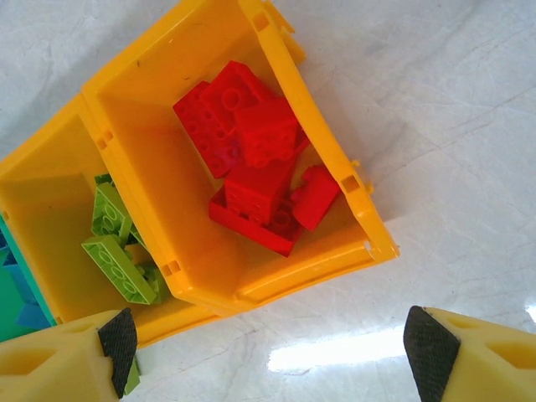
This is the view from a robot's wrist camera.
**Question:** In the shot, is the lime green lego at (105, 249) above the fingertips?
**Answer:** Yes.

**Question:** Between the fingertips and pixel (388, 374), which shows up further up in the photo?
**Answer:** The fingertips.

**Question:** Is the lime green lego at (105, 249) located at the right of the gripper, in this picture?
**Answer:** no

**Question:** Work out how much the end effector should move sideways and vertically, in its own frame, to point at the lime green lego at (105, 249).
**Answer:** 121 millimetres to the left and 67 millimetres down.

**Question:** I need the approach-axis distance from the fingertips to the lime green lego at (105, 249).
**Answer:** Approx. 136 millimetres.

